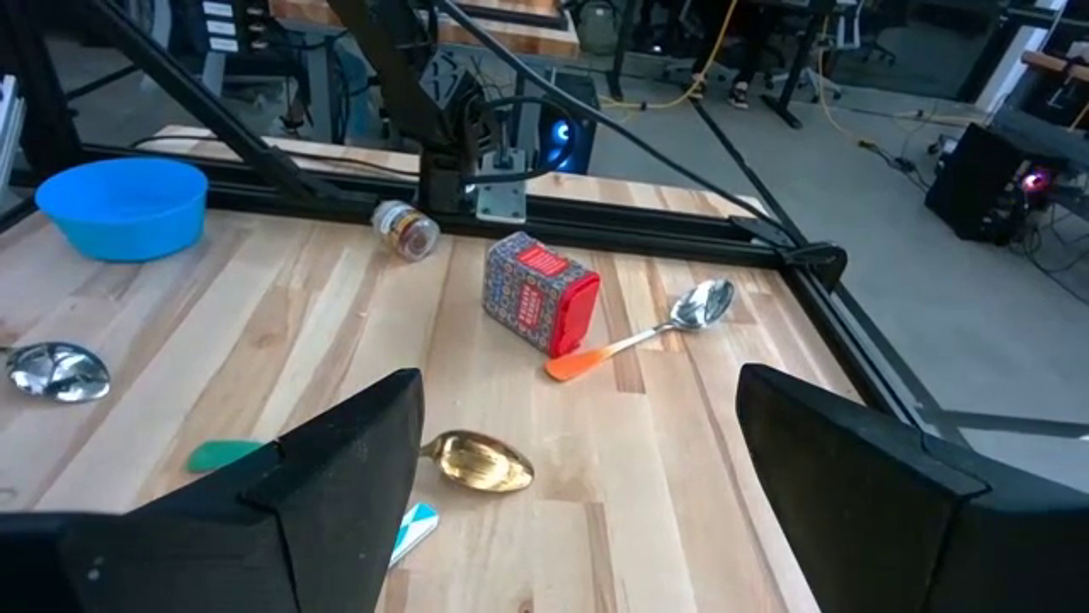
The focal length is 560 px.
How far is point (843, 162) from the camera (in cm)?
374.7
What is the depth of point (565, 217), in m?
0.609
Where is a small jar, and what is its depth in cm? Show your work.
Position in the image: (405, 229)
Endpoints: (375, 210), (433, 249)
Size in pixels = √((433 - 375)² + (249 - 210)²) = 70 px
True size ≈ 6.4 cm
Distance from the camera = focal length · true size / size in pixels = 560 · 6.4 / 70 = 51.2 cm
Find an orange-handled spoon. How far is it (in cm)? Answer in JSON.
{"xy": [701, 307], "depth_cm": 48.4}
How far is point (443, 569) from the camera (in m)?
0.293
